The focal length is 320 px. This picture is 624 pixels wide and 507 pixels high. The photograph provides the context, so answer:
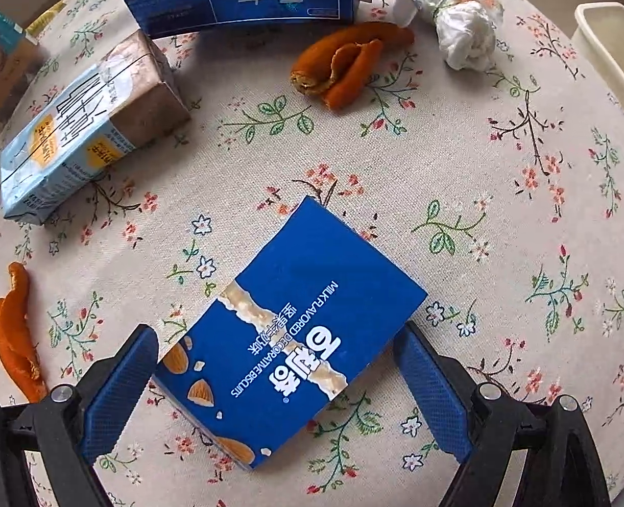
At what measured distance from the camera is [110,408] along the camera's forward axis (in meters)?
0.07

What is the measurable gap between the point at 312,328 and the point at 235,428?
4.8cm

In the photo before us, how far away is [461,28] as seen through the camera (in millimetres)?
103

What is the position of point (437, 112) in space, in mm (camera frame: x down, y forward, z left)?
(-64, 127, -60)

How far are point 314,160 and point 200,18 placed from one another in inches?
3.60

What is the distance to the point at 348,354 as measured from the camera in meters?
0.10

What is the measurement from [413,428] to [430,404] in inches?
1.45

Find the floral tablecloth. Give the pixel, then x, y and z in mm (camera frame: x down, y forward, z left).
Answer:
(511,221), at (-13, 118, -89)

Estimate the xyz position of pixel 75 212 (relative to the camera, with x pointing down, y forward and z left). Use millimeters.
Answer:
(-22, 138, 130)

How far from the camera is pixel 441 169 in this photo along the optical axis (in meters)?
0.12

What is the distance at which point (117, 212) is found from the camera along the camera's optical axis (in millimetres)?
135

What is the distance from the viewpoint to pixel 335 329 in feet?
0.33

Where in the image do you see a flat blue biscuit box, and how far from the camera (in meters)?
[290, 339], 0.102 meters

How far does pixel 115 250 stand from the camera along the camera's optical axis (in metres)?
0.13

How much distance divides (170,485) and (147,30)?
23.4 cm

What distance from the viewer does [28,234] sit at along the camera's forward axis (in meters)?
0.14

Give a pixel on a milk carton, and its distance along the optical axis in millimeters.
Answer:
[84,135], 108 millimeters

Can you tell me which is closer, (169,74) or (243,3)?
(243,3)

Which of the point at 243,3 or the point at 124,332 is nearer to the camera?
the point at 243,3
